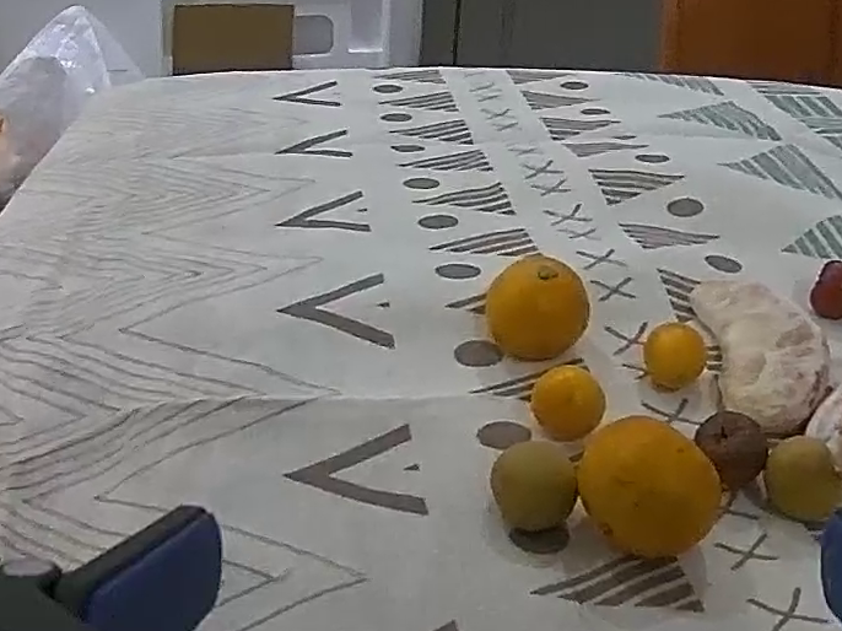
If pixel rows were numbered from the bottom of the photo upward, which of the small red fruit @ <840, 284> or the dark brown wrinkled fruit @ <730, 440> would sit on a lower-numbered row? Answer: The dark brown wrinkled fruit
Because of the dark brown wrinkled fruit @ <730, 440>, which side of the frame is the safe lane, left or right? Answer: Left
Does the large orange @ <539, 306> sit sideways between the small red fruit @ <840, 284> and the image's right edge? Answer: No
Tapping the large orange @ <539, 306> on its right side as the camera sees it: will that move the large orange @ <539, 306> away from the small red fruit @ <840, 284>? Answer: Yes
